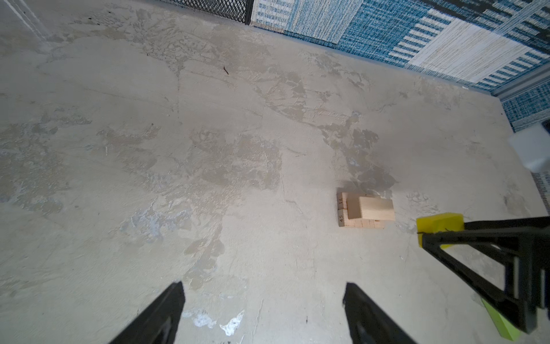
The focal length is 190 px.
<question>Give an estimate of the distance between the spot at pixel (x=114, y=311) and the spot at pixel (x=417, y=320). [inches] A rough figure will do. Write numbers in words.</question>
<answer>Sixteen inches.</answer>
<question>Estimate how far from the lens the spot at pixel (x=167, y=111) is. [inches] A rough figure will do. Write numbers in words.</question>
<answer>Eleven inches.</answer>
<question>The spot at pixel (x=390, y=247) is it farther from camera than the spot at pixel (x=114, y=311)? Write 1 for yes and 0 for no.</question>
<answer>1</answer>
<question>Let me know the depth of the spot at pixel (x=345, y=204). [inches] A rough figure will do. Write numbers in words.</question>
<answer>Twelve inches.</answer>
